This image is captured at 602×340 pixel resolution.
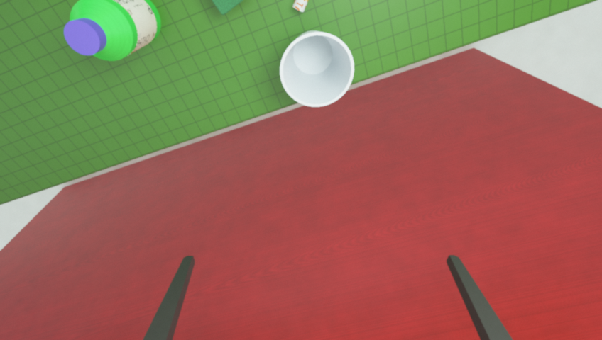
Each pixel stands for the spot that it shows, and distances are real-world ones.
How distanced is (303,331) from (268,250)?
21.3 cm

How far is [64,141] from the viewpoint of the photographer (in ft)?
1.551

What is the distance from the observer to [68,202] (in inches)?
51.99

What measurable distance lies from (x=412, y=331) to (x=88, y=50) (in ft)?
1.736

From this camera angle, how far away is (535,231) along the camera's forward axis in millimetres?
523

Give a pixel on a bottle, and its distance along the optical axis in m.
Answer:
(111, 27), 0.300 m

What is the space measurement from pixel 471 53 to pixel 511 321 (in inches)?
40.29

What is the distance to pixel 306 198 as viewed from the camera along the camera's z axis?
799 mm

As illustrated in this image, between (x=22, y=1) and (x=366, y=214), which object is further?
(x=366, y=214)

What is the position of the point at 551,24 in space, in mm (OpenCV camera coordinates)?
(918, -534, 1153)

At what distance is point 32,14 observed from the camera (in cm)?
37.8

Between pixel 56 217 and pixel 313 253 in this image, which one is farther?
pixel 56 217

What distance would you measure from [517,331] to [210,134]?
1.220 m

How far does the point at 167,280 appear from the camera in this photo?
2.388 ft

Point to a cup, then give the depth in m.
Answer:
(316,69), 0.420 m

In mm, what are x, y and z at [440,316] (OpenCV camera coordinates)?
(206, 218, 466)

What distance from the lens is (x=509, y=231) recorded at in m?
0.539

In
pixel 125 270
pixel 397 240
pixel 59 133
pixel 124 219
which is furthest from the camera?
pixel 124 219

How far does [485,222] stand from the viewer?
56.7 cm
